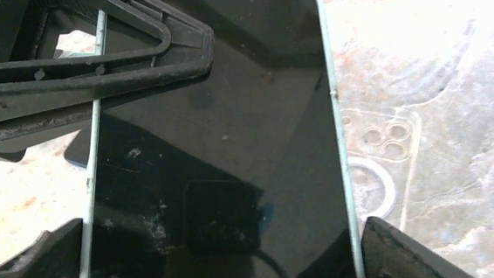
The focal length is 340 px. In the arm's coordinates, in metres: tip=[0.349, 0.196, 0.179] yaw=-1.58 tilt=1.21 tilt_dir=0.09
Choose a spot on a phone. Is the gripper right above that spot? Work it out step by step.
Phone: pixel (215, 120)
Going straight down, the gripper lands at: (225, 236)
Gap right in the picture ≈ 0.002 m
Gap up in the picture ≈ 0.026 m
Picture right, in the arm's axes = (cos(yaw), sin(yaw)) = (cos(-1.58), sin(-1.58)) = (-0.009, -1.000)
Picture up, in the arm's axes = (-sin(yaw), cos(yaw)) = (1.000, -0.009)
Move = gap right * picture right + gap up * picture up = 0.002 * (-0.009, -1.000) + 0.026 * (1.000, -0.009) = (0.026, -0.002) m
Goal = tip + move = (0.349, 0.196) + (0.026, -0.002) = (0.375, 0.194) m
Distance to move = sqrt(0.026^2 + (-0.002)^2) = 0.026 m
Lined up (within 0.02 m)? 0.026 >= 0.02, so no
